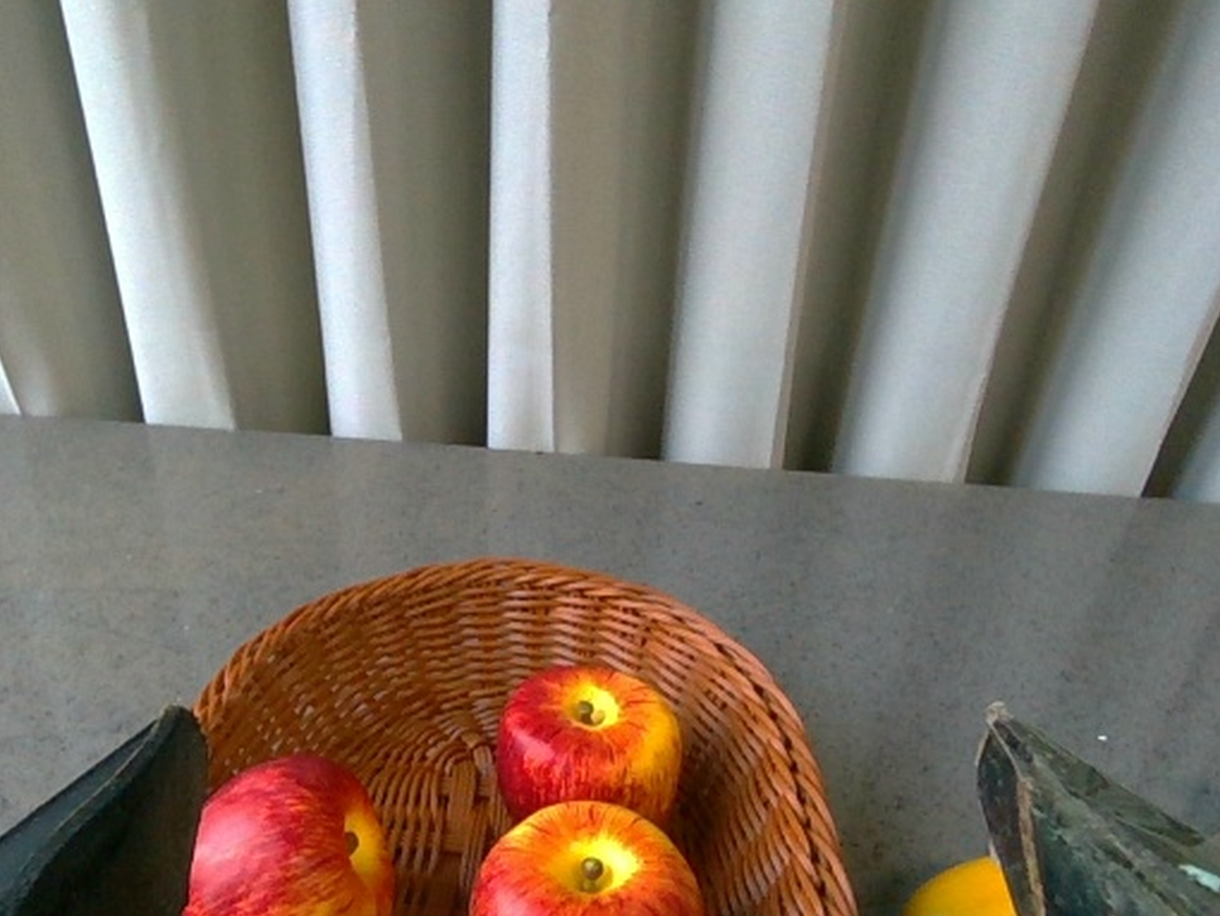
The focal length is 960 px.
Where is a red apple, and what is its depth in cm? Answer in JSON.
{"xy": [584, 733], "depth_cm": 33.4}
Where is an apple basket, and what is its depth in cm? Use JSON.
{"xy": [388, 678], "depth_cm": 43.5}
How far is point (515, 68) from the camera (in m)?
0.543
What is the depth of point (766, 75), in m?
0.542
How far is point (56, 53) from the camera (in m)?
0.625
